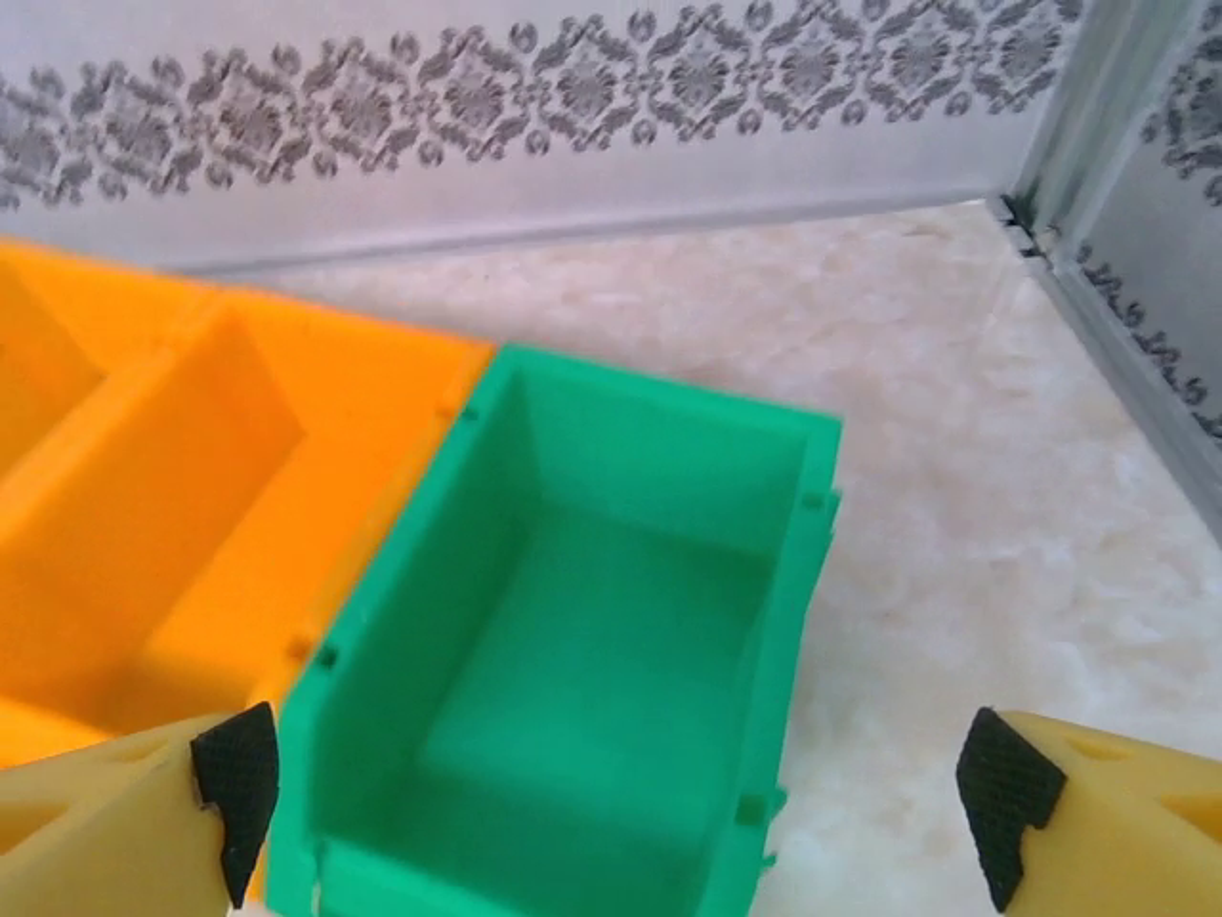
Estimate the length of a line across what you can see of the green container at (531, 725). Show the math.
Physical span ~ 12.0 cm
Edge pixels: (339, 619), (787, 704)
Apparent span = sqrt((787 - 339)**2 + (704 - 619)**2) = 456 px
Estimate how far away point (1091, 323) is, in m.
0.386
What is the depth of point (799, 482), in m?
0.226
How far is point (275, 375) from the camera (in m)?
0.313
